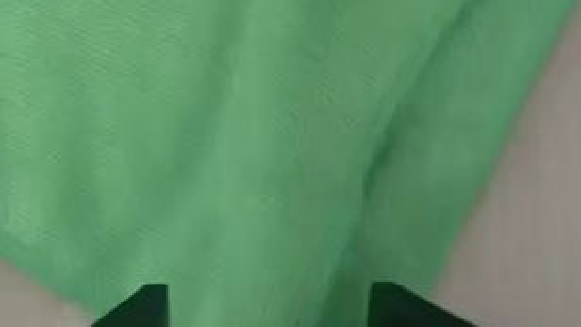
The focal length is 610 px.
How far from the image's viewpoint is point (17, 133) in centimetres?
18.8

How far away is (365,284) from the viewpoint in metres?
0.163

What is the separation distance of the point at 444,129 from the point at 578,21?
0.155 ft

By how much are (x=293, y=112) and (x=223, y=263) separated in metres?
0.048

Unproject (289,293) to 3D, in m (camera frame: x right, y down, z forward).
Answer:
(-0.001, 0.034, 0.157)

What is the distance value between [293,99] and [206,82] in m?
0.028

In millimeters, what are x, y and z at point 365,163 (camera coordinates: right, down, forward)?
(19, 0, 170)

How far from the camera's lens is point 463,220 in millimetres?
166

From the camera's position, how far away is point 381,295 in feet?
0.337

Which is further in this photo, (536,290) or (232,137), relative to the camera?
(232,137)

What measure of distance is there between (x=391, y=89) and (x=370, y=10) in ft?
0.089

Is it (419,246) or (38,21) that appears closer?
(419,246)

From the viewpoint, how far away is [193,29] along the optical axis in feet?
0.634

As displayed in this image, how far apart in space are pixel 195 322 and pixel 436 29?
0.107 m

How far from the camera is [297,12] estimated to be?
0.190 meters

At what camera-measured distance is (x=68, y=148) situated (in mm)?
185

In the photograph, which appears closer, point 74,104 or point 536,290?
point 536,290

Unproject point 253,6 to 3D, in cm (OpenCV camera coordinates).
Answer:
(-1.2, -4.8, 19.3)

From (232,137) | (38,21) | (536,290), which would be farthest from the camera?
(38,21)

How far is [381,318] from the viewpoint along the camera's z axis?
0.099 metres

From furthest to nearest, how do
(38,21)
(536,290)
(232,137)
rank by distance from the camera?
(38,21), (232,137), (536,290)

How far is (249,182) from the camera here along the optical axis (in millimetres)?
173
